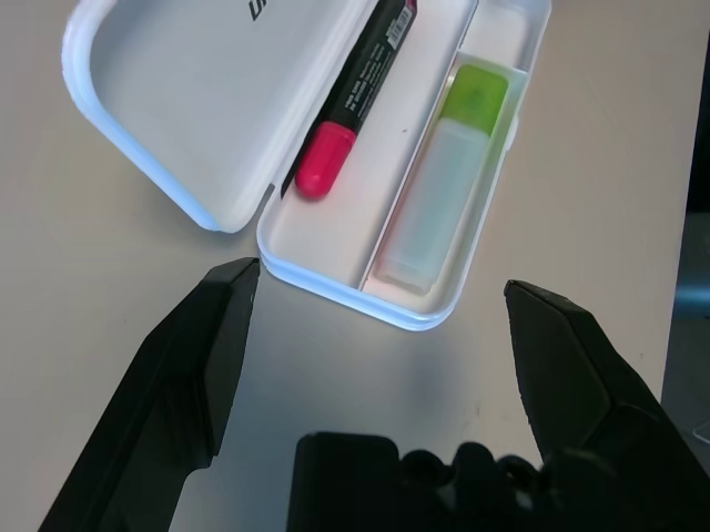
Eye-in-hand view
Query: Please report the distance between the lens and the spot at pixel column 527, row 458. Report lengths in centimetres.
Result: 16.2 centimetres
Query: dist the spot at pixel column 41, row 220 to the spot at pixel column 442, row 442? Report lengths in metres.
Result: 0.192 metres
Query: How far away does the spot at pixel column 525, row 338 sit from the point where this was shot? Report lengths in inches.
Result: 4.3 inches
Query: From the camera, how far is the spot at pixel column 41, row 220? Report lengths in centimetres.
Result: 19.1 centimetres
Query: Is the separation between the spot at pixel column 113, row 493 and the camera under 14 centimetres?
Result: yes
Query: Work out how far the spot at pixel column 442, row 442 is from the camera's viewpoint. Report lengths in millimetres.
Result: 164 millimetres
